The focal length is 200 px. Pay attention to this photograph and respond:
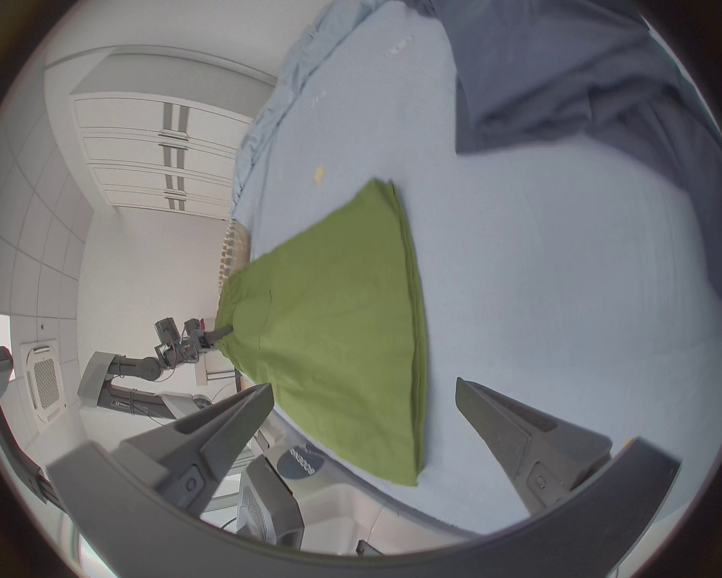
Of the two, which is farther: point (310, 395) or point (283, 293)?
point (283, 293)

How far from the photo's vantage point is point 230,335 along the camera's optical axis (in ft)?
1.378

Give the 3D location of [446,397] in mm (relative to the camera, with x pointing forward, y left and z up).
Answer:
(127, -63, -79)

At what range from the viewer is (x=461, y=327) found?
0.125 m

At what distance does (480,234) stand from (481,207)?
1.9cm

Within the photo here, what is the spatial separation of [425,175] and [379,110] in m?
0.135

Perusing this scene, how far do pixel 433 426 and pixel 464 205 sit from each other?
168 millimetres

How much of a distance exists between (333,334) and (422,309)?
0.343 ft

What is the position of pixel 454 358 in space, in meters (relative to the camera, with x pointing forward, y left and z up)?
(0.126, -0.066, -0.048)

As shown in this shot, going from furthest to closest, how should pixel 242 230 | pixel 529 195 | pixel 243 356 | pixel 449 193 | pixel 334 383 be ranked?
pixel 242 230
pixel 243 356
pixel 334 383
pixel 449 193
pixel 529 195

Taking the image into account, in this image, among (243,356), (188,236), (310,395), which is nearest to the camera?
(310,395)

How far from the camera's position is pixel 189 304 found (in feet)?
8.411

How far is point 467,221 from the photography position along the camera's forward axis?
12.4 cm

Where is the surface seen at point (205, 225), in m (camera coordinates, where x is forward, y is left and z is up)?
(2.075, 2.015, 0.826)

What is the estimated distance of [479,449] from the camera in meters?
0.102

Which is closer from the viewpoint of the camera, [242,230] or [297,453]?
[297,453]

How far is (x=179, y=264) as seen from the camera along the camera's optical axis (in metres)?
2.250

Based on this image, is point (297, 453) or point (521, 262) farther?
point (297, 453)

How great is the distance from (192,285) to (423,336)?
367.1 cm

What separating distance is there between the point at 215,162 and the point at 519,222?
6.526 feet

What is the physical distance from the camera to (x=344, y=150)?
0.777 ft

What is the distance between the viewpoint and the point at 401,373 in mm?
153

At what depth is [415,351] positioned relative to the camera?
147 mm
